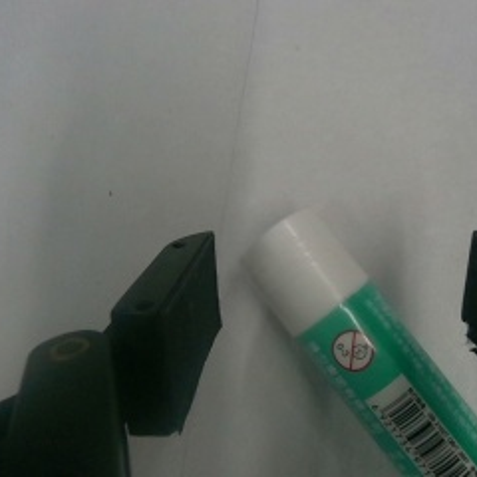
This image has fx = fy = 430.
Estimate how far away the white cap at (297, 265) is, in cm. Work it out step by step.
Physical size ~ 2.5 cm
Edges: (270, 231), (332, 309)
Size in the image = sqrt((332 - 270)**2 + (309 - 231)**2) = 100 px
Distance = focal length * physical size / size in the image = 430 * 2.5 / 100 = 10.8 cm
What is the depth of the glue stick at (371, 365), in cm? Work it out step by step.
Physical size ~ 2.2 cm
Edges: (338, 392), (410, 335)
Size in the image = sqrt((410 - 338)**2 + (392 - 335)**2) = 92 px
Distance = focal length * physical size / size in the image = 430 * 2.2 / 92 = 10.3 cm
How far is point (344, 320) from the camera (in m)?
0.103
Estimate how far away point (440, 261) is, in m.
0.136
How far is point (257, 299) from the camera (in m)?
0.125
